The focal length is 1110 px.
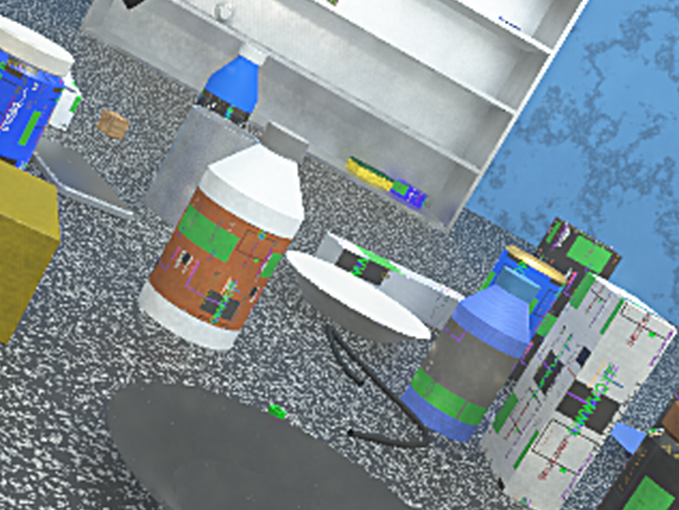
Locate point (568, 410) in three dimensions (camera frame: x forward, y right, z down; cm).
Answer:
(72.7, 14.9, 10.1)

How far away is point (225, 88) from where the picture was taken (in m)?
1.209

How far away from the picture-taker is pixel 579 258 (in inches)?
44.03

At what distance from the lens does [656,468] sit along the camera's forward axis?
19.03 inches

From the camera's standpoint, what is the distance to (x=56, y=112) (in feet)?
3.536

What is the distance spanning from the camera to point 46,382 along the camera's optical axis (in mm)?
503

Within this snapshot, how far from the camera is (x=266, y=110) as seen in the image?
239.5 cm

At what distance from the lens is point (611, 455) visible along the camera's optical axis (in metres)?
1.054

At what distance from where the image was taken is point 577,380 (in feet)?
2.373

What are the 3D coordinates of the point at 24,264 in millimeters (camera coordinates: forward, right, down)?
(508, -147, 4)
